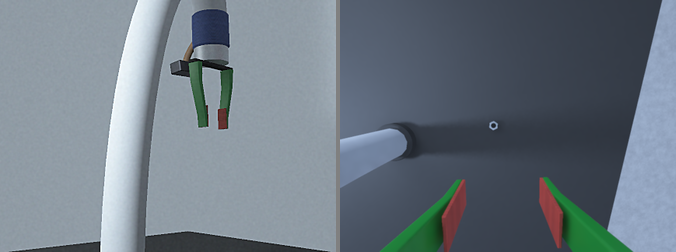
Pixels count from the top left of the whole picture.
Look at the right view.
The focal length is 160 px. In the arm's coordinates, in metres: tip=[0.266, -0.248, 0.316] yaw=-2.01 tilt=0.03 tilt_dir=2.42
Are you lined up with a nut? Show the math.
Nut: at (491, 127)
Going straight down, the gripper lands at: (503, 131)
Offset right in the picture: about -0.028 m
Offset up in the picture: about 0.010 m
Picture right, in the arm's axes = (cos(yaw), sin(yaw)) = (cos(-2.01), sin(-2.01)) = (-0.425, -0.905)
Picture up, in the arm's axes = (-sin(yaw), cos(yaw)) = (0.905, -0.425)
Move = offset right * picture right + offset up * picture up = -0.028 * (-0.425, -0.905) + 0.010 * (0.905, -0.425) = (0.021, 0.021) m
New position = tip + move = (0.266, -0.248) + (0.021, 0.021) = (0.287, -0.227) m
Length of the move = sqrt(0.021^2 + 0.021^2) = 0.030 m
Lined up (within 0.02 m)? 0.030 >= 0.02, so no
